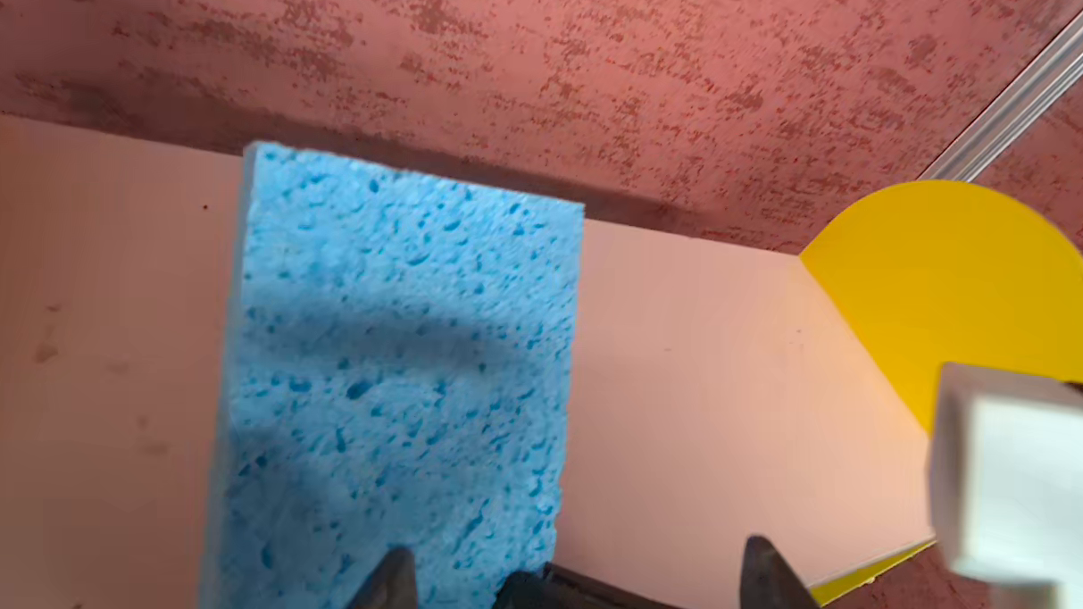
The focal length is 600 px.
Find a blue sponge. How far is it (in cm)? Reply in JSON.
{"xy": [392, 421], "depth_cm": 12.1}
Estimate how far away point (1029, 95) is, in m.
0.66
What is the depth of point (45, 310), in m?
0.17
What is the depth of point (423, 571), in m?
0.12
